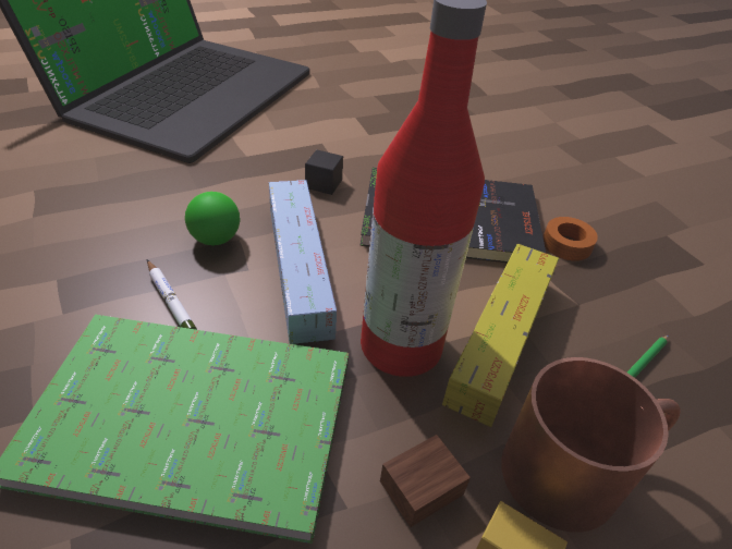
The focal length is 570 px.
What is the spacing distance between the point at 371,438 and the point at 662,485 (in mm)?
226

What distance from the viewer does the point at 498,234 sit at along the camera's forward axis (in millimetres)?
635

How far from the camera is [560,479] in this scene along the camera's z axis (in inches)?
14.87

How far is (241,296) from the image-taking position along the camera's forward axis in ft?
1.838

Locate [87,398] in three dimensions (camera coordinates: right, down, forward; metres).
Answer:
(-0.218, 0.097, 0.444)

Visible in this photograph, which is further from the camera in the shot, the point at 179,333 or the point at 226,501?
the point at 179,333

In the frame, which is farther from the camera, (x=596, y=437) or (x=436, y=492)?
(x=596, y=437)

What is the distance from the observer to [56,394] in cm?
44.4

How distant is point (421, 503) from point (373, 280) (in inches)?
6.57

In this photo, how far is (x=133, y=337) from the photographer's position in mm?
492

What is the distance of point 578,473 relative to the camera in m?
0.364

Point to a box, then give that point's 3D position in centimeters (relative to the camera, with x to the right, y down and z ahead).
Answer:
(301,265), at (-6.2, -0.9, 54.2)

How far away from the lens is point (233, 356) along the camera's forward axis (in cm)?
48.4

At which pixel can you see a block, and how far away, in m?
[424,479], 0.406 m

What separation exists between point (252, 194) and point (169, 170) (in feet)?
0.384

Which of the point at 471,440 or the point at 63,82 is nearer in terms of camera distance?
the point at 471,440

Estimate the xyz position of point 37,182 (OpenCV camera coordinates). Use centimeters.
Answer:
(-39.2, -11.0, 67.5)

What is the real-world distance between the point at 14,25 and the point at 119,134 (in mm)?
175

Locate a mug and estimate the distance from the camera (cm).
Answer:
(593, 429), 45.5 cm

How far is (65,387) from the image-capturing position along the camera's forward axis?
1.476ft
